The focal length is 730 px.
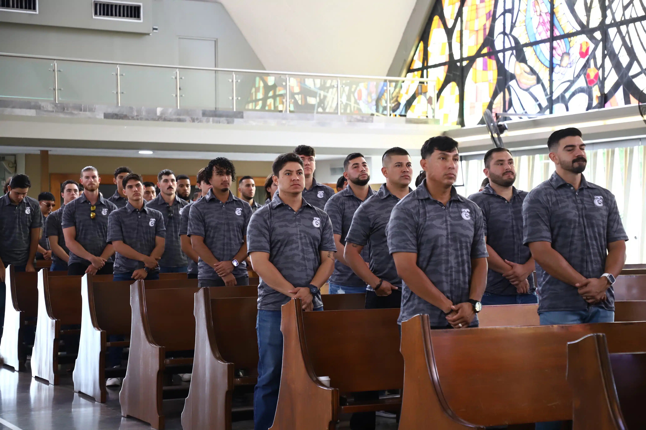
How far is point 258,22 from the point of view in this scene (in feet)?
52.6

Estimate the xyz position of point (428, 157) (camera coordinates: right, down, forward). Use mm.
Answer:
(454, -247, 3123)

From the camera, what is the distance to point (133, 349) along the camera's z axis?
4277 mm

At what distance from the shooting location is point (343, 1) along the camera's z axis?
48.3 ft

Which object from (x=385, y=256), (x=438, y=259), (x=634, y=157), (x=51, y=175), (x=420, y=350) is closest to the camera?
(x=420, y=350)

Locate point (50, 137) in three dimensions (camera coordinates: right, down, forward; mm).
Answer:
(-4162, -1183, 11109)

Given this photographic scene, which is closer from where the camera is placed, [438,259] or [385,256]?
[438,259]

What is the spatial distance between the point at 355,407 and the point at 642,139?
856 centimetres

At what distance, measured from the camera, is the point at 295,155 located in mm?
3734

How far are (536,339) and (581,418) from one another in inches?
28.7

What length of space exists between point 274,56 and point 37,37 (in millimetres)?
5058

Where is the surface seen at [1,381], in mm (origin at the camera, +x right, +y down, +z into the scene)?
(-2370, 1225, 5375)

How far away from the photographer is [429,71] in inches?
600

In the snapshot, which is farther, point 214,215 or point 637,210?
point 637,210

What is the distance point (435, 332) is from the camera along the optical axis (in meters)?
2.47

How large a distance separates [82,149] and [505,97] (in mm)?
7746

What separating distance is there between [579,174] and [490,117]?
8.21 m

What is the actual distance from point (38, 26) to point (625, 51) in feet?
37.6

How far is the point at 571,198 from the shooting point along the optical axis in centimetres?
333

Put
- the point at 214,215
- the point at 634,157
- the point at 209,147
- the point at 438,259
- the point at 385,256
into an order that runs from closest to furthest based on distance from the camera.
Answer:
1. the point at 438,259
2. the point at 385,256
3. the point at 214,215
4. the point at 634,157
5. the point at 209,147

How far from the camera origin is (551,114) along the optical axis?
11.9m

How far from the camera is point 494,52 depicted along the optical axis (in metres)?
13.8

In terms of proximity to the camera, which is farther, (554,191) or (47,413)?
(47,413)
